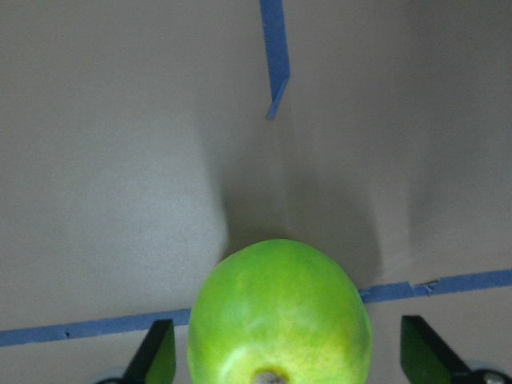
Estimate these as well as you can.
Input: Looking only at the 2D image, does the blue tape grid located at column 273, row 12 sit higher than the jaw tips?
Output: Yes.
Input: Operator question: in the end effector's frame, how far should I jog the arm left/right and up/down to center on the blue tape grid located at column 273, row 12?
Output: Left by 0.005 m, then up by 0.136 m.
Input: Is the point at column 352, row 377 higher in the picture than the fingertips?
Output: No.
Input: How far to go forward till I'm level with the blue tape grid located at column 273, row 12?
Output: Around 0.019 m.
